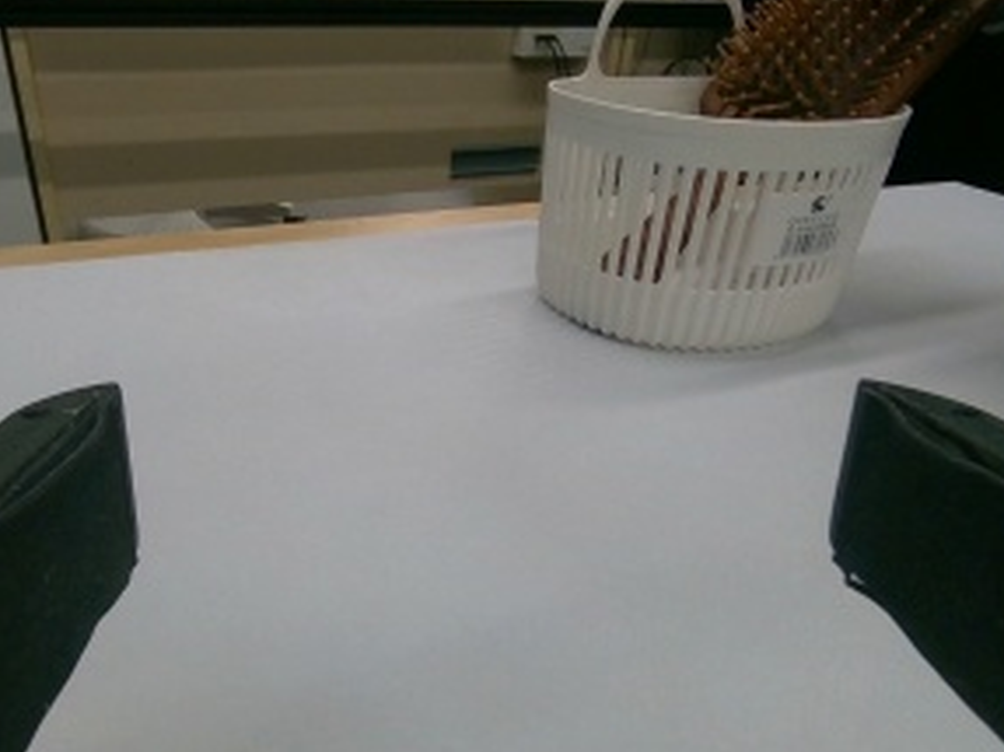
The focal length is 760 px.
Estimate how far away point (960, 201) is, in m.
0.578
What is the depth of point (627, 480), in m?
0.255
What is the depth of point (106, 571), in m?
0.086
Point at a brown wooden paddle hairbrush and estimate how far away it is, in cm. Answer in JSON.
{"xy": [855, 29], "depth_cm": 33.8}
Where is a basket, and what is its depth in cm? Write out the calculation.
Pixel: (704, 208)
Endpoints: (550, 106), (863, 228)
Size in the image = sqrt((863 - 550)^2 + (228 - 106)^2) = 336 px
Actual size: about 14.5 cm
Distance from the camera = focal length * actual size / size in the image = 760 * 14.5 / 336 = 32.8 cm
